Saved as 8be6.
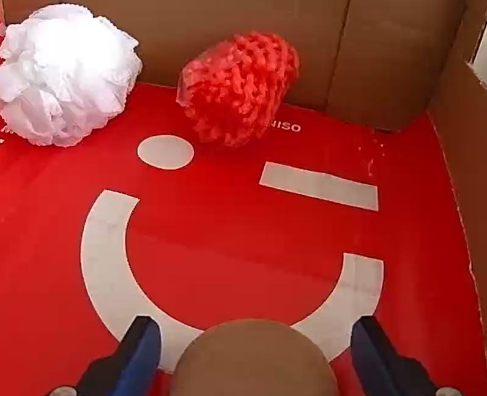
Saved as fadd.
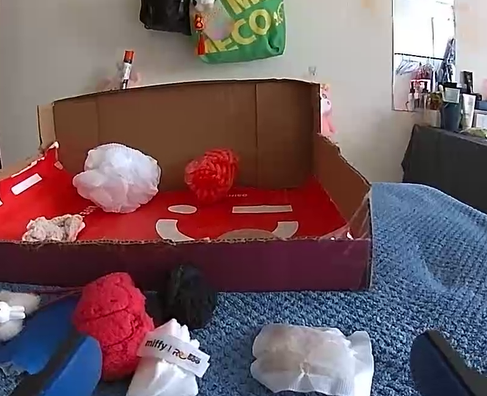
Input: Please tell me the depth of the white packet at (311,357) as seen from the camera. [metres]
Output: approx. 0.153 m
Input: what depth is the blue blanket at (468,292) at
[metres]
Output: approx. 0.220 m
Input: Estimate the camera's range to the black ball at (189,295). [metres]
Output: approx. 0.201 m
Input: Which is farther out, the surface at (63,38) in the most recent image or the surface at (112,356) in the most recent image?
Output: the surface at (63,38) in the most recent image
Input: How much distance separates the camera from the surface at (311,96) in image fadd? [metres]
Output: approx. 0.439 m
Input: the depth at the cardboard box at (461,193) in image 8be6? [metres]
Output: approx. 0.156 m
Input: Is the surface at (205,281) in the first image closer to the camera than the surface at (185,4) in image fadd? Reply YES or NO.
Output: YES
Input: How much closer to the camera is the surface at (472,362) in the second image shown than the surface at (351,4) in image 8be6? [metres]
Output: 0.044 m
